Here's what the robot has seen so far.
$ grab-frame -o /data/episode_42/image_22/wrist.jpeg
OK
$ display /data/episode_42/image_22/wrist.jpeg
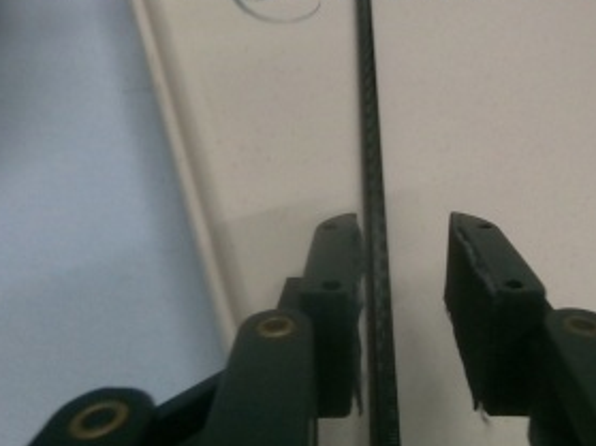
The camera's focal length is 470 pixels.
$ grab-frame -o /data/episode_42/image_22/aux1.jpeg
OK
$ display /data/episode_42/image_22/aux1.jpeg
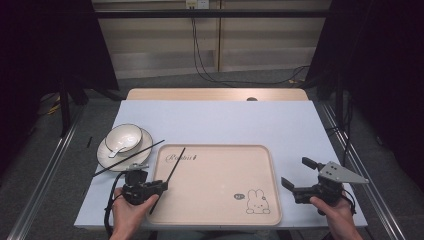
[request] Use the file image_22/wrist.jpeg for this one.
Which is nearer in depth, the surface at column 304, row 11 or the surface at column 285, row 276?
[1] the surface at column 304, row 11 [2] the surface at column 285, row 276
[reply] [2]
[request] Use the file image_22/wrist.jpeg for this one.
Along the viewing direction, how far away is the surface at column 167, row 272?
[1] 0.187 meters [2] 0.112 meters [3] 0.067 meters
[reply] [2]
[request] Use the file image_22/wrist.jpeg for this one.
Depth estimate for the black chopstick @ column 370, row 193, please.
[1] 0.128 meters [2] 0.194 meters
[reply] [1]
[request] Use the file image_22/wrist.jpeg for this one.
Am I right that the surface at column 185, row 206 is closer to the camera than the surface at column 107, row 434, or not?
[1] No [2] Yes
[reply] [1]
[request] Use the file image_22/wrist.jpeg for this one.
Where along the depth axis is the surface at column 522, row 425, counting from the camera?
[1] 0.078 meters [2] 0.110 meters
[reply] [2]
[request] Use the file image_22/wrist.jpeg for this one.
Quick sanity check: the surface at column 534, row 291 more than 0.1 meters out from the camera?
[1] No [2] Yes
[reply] [1]
